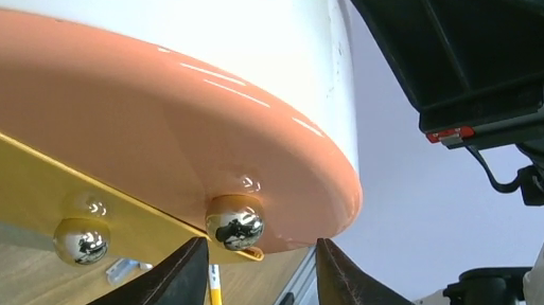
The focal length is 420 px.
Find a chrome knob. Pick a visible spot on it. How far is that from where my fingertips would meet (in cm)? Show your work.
Where the fingertips would meet: pixel (260, 244), depth ≈ 14.9 cm
Chrome knob: pixel (81, 239), depth ≈ 17.4 cm
Forward = object depth - fingertip depth = 17.4 - 14.9 = 2.5 cm
Right of the fingertips ≈ -7.7 cm
Down from the fingertips ≈ 0.1 cm
Straight-line distance = sqrt(forward^2 + right^2 + down^2) = sqrt(2.5^2 + (-7.7)^2 + 0.1^2) = 8.1 cm
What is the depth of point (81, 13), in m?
0.08
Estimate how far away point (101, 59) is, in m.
0.08
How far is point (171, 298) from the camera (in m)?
0.09
